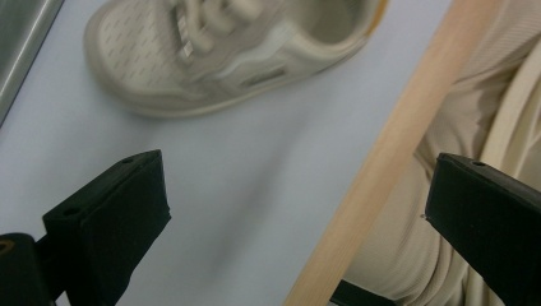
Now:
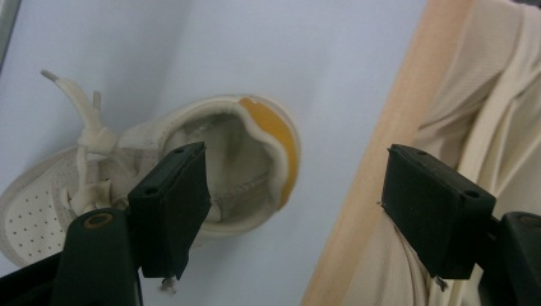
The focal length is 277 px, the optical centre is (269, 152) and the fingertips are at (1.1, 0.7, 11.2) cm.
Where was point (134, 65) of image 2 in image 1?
out of view
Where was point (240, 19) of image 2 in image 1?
out of view
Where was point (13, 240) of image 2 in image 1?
[103, 44]
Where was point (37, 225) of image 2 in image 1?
[133, 29]
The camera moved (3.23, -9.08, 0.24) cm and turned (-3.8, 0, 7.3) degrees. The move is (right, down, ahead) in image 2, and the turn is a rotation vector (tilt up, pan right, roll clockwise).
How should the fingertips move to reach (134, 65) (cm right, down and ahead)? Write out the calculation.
Match in image 1: out of view, so can't triangulate
Estimated depth ≈ 16.1 cm
Right of the camera = (x - centre x) × depth / focal length = (134 - 269) × 16.1 / 277 = -7.8 cm
Down from the camera = (y - centre y) × depth / focal length = (65 - 152) × 16.1 / 277 = -5.1 cm
From the fingertips = (right, down, depth) - fingertips = (-7.8, -5.1, 16.1) - (1.1, 0.7, 11.2) = (-8.9, -5.8, 4.9) cm
Would closing now pinch that exact spot? no
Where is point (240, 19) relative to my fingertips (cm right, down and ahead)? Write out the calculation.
Match in image 1: out of view, so can't triangulate
Estimated depth ≈ 16.3 cm
Right of the camera = (x - centre x) × depth / focal length = (240 - 269) × 16.3 / 277 = -1.7 cm
Down from the camera = (y - centre y) × depth / focal length = (19 - 152) × 16.3 / 277 = -7.8 cm
From the fingertips = (right, down, depth) - fingertips = (-1.7, -7.8, 16.3) - (1.1, 0.7, 11.2) = (-2.8, -8.5, 5.1) cm
Would closing now pinch that exact spot? no
